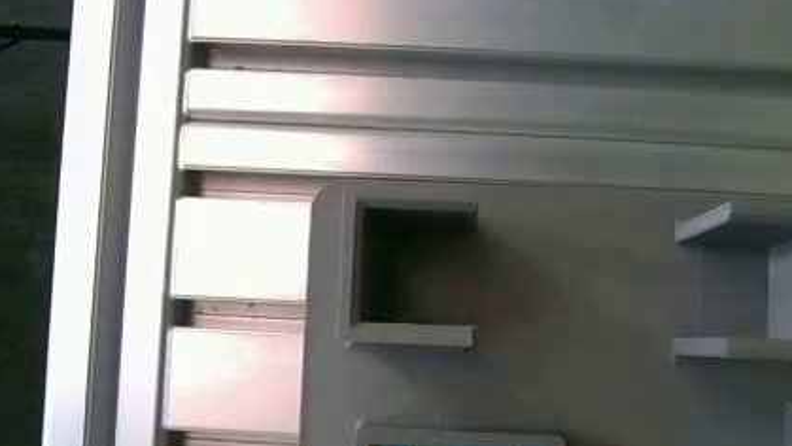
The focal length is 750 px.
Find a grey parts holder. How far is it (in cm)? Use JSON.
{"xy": [781, 282], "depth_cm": 21.1}
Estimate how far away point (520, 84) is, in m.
0.230
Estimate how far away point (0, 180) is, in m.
1.113
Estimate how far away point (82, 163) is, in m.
0.230
